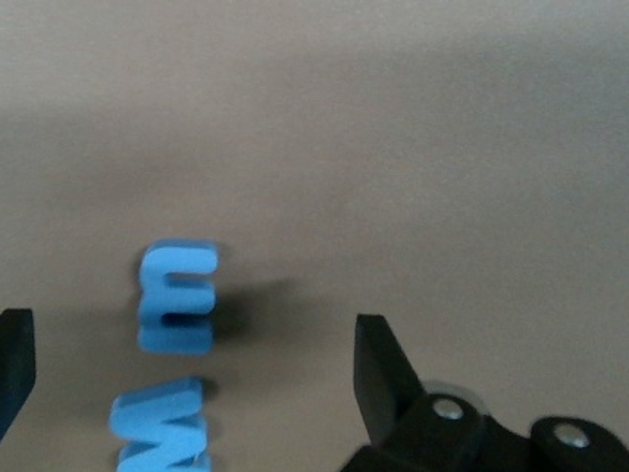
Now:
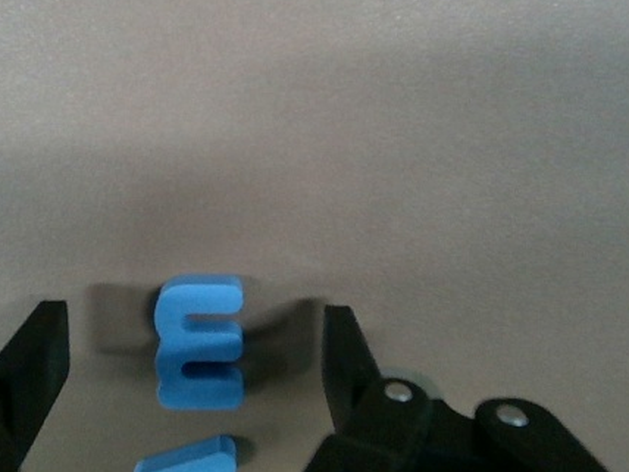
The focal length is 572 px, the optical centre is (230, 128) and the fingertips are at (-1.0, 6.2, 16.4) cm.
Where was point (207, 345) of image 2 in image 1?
[184, 300]
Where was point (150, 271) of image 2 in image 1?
[137, 234]
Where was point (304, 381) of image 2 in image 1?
[264, 332]
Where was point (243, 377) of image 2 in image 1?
[212, 327]
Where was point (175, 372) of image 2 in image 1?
[155, 321]
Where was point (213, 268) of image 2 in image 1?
[192, 234]
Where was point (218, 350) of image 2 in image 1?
[193, 305]
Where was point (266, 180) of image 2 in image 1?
[245, 162]
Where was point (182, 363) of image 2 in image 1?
[161, 314]
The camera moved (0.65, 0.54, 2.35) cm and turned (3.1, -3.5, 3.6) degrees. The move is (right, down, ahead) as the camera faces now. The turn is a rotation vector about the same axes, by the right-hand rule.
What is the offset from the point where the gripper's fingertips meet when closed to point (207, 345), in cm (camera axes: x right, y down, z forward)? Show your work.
Same point in image 1: (184, 300)
Lens distortion: small
Without the rotation = (184, 300) rotated by (-3.1, 3.5, -3.6) degrees = (231, 335)
Shift in x = 231 - 207 = 24 px
Pixels from centre = 231 - 230 = 1 px
Depth = (focal length * move right - pixels from centre * move ahead) / shift = (572 * 0.65 - 1 * 2.35) / 24 = (371.8 - 2.35) / 24 = 369.45 / 24 = 15.4 cm
Right of the camera = (x - centre x) * depth / focal length = (207 - 230) * 15.4 / 572 = -0.6 cm
Down from the camera = (y - centre y) * depth / focal length = (345 - 128) * 15.4 / 572 = 5.8 cm
Offset = (right, down, depth) - fingertips = (-0.6, 5.8, 15.4) - (-1.0, 6.2, 16.4) = (0.4, -0.4, -1.0) cm
Would closing now pinch that exact spot? yes
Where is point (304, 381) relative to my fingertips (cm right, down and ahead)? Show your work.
Same point in image 1: (264, 332)
Lens distortion: small
Without the rotation = (264, 332) rotated by (-3.1, 3.5, -3.6) degrees = (314, 365)
Shift in y = 365 - 381 = -16 px
Pixels from centre = 365 - 128 = 237 px
Depth = (focal length * move down - pixels from centre * move ahead) / shift = (572 * 0.54 - 237 * 2.35) / (-16) = (308.88 - 556.95) / (-16) = -248.07 / (-16) = 15.5 cm
Right of the camera = (x - centre x) * depth / focal length = (304 - 230) * 15.5 / 572 = 2.0 cm
Down from the camera = (y - centre y) * depth / focal length = (381 - 128) * 15.5 / 572 = 6.9 cm
Offset = (right, down, depth) - fingertips = (2.0, 6.9, 15.5) - (-1.0, 6.2, 16.4) = (3.0, 0.7, -0.9) cm
Would closing now pinch that exact spot? maybe
